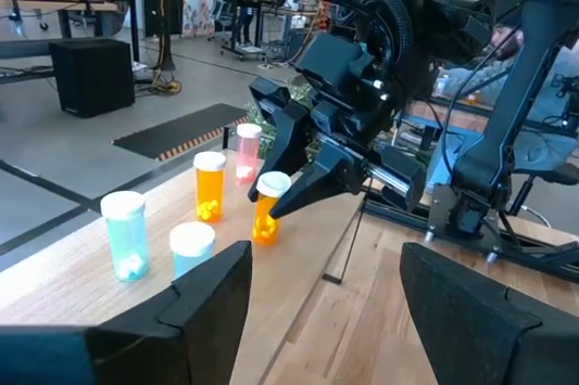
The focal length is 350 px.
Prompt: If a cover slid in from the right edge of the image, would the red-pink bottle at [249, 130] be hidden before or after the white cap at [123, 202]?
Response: Before

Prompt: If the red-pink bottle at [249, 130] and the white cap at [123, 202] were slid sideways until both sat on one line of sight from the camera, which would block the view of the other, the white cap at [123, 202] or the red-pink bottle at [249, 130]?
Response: The white cap

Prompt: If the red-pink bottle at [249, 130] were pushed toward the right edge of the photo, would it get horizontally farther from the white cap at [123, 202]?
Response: Yes

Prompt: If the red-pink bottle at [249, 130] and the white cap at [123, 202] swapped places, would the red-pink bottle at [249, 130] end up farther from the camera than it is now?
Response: No

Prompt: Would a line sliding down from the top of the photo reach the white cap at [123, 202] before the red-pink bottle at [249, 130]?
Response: No

